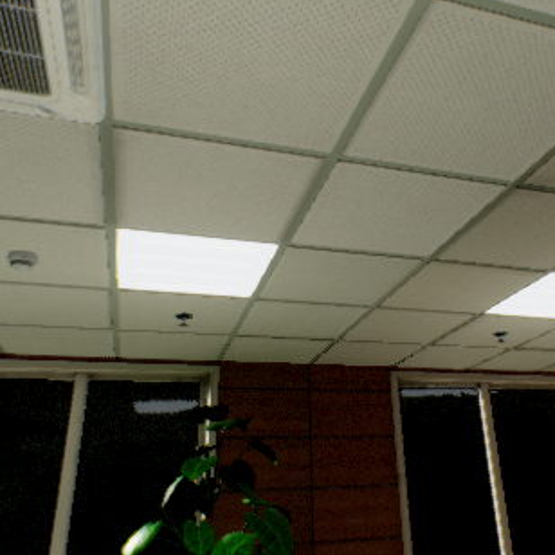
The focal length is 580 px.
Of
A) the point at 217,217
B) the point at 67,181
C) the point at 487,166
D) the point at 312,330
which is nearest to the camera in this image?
the point at 487,166

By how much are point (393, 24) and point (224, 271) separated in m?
2.35

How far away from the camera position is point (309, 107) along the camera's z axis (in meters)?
2.35

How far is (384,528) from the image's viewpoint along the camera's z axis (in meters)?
6.04

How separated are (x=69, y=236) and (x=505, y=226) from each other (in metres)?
2.57

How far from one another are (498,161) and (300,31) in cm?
126

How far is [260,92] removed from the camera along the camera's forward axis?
2279mm

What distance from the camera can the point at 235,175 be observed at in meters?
2.86

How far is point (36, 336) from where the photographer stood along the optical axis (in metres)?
5.36

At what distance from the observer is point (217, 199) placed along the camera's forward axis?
10.1ft

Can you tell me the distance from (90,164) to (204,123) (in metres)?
0.65

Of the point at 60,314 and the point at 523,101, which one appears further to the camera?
the point at 60,314

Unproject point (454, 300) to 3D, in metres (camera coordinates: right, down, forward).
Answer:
(1.46, 0.18, 4.56)

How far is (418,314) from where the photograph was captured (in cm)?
490

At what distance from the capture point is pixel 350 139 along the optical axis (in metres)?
2.55

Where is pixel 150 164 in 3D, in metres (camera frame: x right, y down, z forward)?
(-0.58, -0.54, 2.78)

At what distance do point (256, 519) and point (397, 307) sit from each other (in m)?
1.97

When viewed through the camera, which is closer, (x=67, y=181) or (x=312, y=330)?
(x=67, y=181)

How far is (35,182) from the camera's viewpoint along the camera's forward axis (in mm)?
2950

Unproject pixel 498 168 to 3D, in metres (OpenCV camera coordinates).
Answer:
(1.11, -0.55, 2.75)

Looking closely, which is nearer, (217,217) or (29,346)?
(217,217)

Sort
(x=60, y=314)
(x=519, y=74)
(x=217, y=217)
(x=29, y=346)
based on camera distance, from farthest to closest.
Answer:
1. (x=29, y=346)
2. (x=60, y=314)
3. (x=217, y=217)
4. (x=519, y=74)

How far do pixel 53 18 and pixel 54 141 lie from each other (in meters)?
0.80
